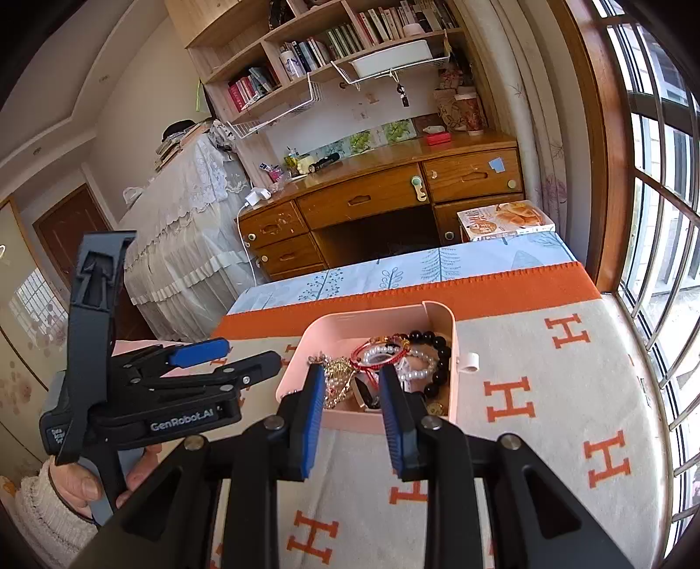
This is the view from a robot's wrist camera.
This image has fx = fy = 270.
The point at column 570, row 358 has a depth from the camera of 19.8 centimeters.
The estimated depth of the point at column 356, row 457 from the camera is 22.5 centimeters.
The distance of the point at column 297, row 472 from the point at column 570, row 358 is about 27.2 centimeters.
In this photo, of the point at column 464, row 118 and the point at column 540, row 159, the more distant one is the point at column 464, row 118.
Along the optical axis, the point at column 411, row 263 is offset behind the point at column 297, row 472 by 36.9 centimeters.
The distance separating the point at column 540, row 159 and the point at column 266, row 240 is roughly 113.8 centimeters.
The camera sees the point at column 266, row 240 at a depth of 114.5 centimeters.
